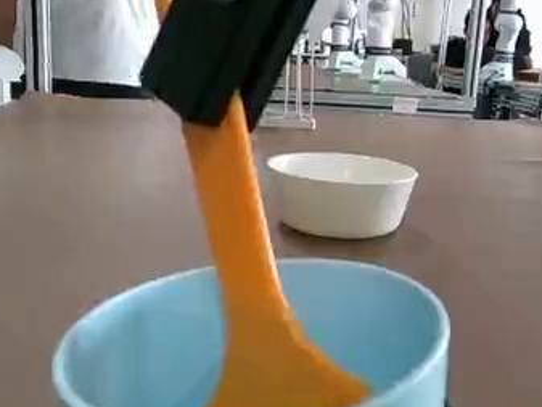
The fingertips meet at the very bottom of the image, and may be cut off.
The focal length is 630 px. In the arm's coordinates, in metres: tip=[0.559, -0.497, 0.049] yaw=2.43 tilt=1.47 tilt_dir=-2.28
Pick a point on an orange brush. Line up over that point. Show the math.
Orange brush: at (246, 274)
Going straight down, the gripper lands at: (278, 402)
Offset right in the picture: about -0.006 m
Offset up in the picture: about -0.017 m, after correcting for the viewing angle (in raw pixels, the point is above the landing spot)
Picture right, in the arm's axes = (cos(yaw), sin(yaw)) = (cos(2.43), sin(2.43)) = (-0.757, 0.653)
Picture up, in the arm's axes = (-sin(yaw), cos(yaw)) = (-0.653, -0.757)
Move = offset right * picture right + offset up * picture up = -0.006 * (-0.757, 0.653) + (-0.017) * (-0.653, -0.757) = (0.016, 0.009) m
Target = tip + move = (0.559, -0.497) + (0.016, 0.009) = (0.575, -0.488) m
Distance to move = sqrt(0.016^2 + 0.009^2) = 0.018 m
Lined up before moving (within 0.02 m)? 0.018 < 0.02, so yes
